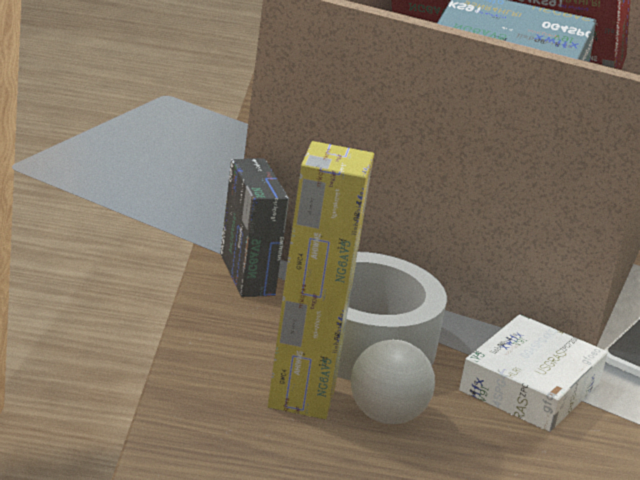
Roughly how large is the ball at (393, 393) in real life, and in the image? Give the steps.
Actual size ≈ 5.5 cm
Opposite edges: (393, 340), (393, 423)
Size in the image = 423 − 340 = 83 px
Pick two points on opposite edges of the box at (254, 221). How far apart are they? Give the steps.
Actual size ≈ 10.6 cm
Opposite edges: (246, 296), (262, 159)
Size in the image = √((262 − 246)² + (296 − 159)²) = 138 px
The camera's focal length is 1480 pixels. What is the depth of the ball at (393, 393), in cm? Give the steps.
Distance = focal length × actual size / size in the image = 1480 × 5.5 / 83 = 98.1 cm
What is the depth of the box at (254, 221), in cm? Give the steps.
Distance = focal length × actual size / size in the image = 1480 × 10.6 / 138 = 113.7 cm
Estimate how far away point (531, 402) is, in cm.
102.2
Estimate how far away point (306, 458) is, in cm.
95.9
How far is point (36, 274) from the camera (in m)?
2.419
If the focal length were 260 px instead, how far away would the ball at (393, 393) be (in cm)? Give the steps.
Distance = focal length × actual size / size in the image = 260 × 5.5 / 83 = 17.2 cm
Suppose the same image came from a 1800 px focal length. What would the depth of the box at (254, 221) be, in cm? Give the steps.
Distance = focal length × actual size / size in the image = 1800 × 10.6 / 138 = 138.3 cm
